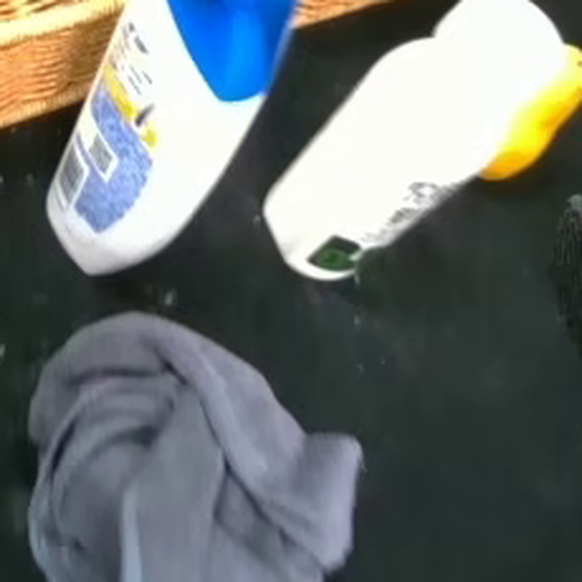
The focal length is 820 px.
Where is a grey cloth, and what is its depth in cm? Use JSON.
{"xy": [188, 509], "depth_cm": 24.9}
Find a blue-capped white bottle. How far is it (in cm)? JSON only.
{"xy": [201, 34], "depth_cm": 23.2}
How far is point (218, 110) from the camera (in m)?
0.245
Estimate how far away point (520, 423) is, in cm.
39.6
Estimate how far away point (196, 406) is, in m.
0.279
